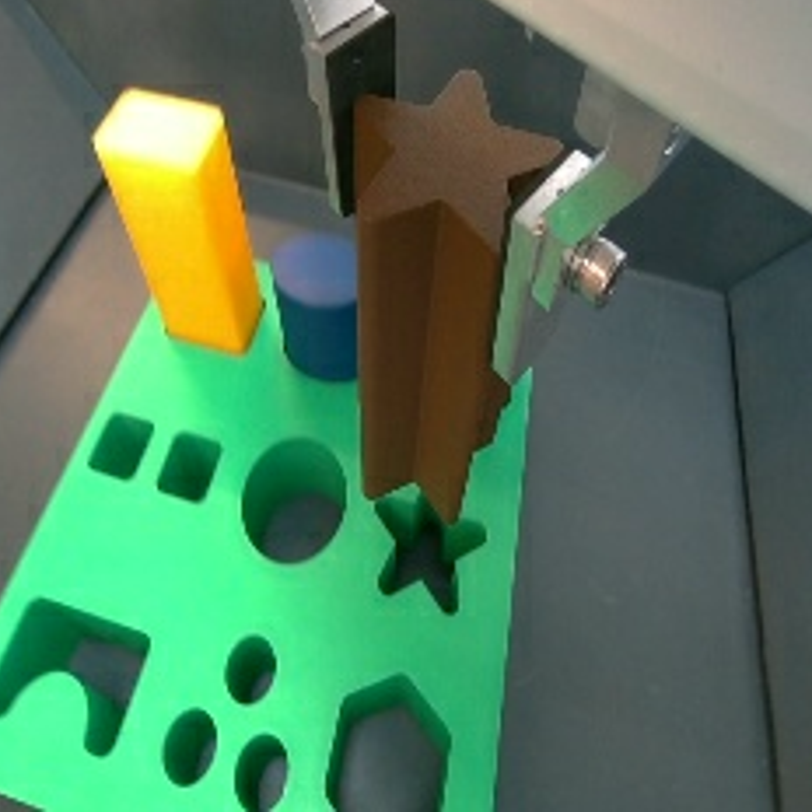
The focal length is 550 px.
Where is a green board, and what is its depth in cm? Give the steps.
Pixel: (190, 544)
Endpoints: (41, 528), (512, 570)
Apparent size = √((512 − 41)² + (570 − 528)²) = 473 px
Actual size ≈ 22.8 cm
Distance from the camera = focal length × actual size / apparent size = 550 × 22.8 / 473 = 26.5 cm
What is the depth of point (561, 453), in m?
0.35
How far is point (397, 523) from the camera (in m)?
0.29
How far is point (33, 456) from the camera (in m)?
0.33
